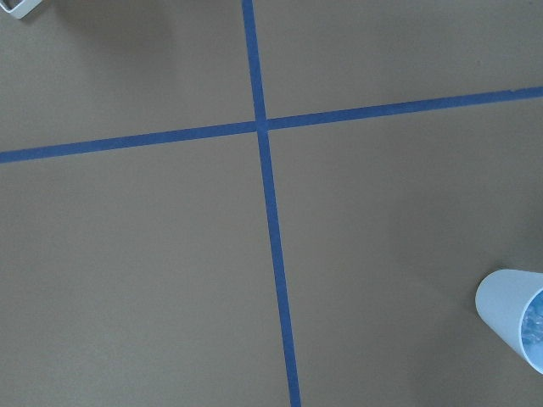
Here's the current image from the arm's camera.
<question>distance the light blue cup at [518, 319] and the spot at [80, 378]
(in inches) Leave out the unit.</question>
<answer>15.0</answer>
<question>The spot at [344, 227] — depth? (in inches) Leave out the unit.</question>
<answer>14.5</answer>
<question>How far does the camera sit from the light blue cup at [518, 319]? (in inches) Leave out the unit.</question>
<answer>11.6</answer>
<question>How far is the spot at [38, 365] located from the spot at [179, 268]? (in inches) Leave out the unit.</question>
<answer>6.4</answer>
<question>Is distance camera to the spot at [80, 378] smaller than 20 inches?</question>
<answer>yes</answer>
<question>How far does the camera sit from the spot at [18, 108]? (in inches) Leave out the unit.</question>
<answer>14.0</answer>
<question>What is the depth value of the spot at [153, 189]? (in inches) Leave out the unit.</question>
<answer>14.2</answer>
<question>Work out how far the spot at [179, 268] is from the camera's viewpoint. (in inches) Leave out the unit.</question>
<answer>14.4</answer>
